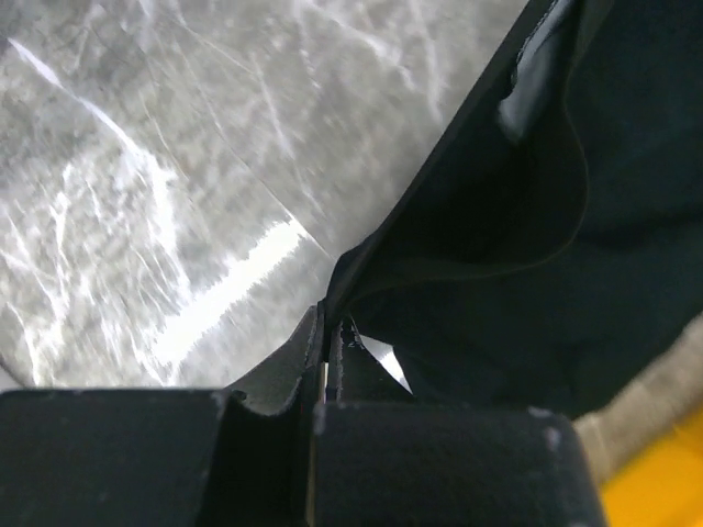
point [609, 310] observed depth: 8.8 in
camera range to point [653, 380]: 9.2 in
point [76, 179] depth: 8.5 in
point [274, 370] depth from viewpoint: 3.5 in
further back: point [84, 426] or point [637, 404]: point [637, 404]
point [294, 211] to point [609, 310] dist: 6.8 in
